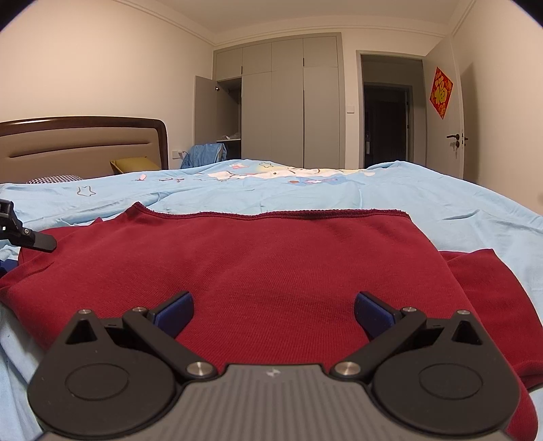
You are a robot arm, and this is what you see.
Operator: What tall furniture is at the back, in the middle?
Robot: a wardrobe
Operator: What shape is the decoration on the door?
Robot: diamond
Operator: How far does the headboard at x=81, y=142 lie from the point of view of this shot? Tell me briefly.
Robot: About 1362 millimetres.
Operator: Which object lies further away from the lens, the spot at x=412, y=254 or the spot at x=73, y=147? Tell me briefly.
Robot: The spot at x=73, y=147 is farther.
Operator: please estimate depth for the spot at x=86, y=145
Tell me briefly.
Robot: I'd say 1407 millimetres.
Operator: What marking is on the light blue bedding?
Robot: It has a colourful printed design with some yellow and white areas.
